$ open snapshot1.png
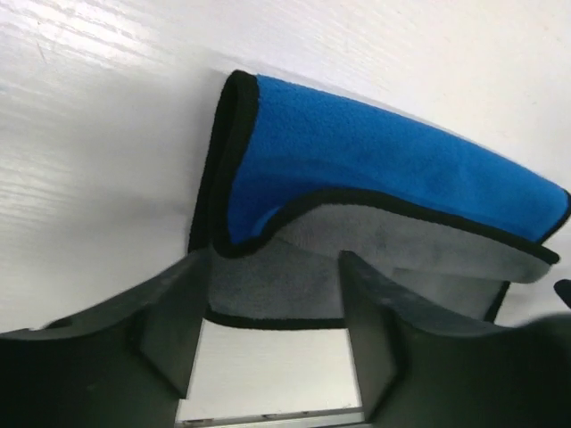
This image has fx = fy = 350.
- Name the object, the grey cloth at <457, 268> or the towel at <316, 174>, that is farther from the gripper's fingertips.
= grey cloth
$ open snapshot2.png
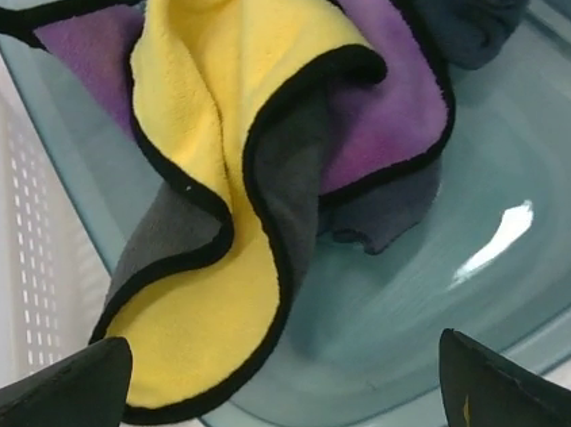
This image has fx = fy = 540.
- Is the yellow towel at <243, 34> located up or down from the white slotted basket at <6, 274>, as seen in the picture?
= up
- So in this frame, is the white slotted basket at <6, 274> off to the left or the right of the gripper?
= left
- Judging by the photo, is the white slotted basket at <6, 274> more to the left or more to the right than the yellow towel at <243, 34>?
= left
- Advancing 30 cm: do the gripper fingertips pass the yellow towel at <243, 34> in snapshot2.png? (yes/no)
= yes
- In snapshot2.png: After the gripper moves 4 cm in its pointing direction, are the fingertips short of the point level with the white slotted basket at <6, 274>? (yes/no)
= yes
